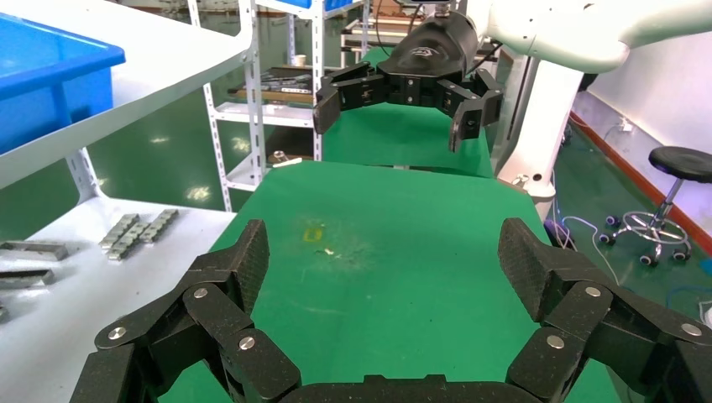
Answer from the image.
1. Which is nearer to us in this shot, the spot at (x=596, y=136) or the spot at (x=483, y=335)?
The spot at (x=483, y=335)
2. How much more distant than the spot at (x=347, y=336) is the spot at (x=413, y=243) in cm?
17.7 cm
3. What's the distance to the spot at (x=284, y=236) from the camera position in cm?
67.3 cm
